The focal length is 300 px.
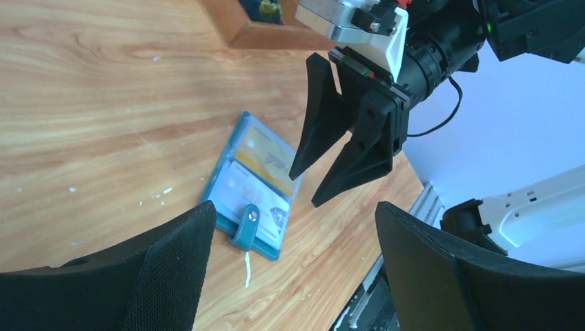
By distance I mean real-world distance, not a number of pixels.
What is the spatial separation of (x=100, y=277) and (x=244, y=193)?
0.831 feet

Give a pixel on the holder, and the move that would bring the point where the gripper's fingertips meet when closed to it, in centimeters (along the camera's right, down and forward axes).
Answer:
[228,224], offset (-6.6, 3.5, 13.7)

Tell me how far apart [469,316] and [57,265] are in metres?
0.24

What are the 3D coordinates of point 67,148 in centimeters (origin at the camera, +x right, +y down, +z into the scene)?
(-17.6, -1.5, 22.5)

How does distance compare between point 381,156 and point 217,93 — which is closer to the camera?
point 381,156

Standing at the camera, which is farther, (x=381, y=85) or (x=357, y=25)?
(x=381, y=85)

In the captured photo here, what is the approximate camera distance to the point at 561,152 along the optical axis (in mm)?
614

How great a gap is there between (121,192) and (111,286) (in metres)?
0.20

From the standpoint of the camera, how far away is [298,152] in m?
0.28

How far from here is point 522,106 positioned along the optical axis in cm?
63.0

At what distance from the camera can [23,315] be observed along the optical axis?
0.157 feet

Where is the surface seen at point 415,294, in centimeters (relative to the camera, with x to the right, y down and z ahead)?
(3.9, 4.2, 9.8)

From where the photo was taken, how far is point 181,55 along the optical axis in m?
0.35

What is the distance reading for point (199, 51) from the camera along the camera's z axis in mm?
370

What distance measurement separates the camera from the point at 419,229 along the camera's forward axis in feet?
0.34

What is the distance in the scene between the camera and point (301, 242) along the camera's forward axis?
0.36m

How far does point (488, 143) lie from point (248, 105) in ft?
1.92

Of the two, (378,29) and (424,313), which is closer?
(424,313)
